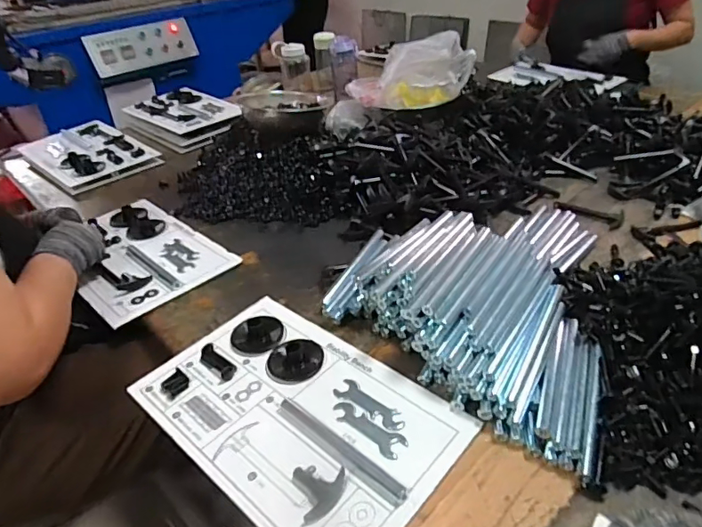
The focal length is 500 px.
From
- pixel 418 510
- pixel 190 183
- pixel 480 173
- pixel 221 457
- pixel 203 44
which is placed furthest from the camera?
pixel 203 44

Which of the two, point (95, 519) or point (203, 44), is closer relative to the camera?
point (95, 519)

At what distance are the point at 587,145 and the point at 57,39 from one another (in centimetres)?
212.6

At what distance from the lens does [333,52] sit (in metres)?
1.450

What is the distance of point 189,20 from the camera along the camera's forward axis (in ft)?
8.129

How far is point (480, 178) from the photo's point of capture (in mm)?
987

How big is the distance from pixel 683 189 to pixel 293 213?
75.0 cm

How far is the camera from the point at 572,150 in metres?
1.080

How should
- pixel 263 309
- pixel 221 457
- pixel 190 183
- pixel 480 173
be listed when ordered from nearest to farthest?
pixel 221 457 < pixel 263 309 < pixel 480 173 < pixel 190 183

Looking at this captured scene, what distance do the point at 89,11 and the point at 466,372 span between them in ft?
8.577

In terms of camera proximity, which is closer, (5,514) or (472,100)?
(5,514)

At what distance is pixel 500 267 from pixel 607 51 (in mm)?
1485

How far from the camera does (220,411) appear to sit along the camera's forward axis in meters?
0.592

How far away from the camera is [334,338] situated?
67.7 centimetres

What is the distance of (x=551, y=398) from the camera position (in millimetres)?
536

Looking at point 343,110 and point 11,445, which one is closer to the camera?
point 11,445

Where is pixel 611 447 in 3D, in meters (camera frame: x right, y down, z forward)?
(0.262, 0.184, 0.498)

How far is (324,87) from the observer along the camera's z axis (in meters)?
1.618

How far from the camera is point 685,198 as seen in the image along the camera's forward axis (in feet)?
2.961

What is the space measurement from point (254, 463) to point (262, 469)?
13 millimetres

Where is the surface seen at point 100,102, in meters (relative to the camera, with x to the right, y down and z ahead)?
(-1.160, -0.748, 2.310)

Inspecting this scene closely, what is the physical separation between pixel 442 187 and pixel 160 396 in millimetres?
611

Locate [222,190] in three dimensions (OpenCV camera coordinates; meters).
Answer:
(-0.266, -0.152, 1.035)
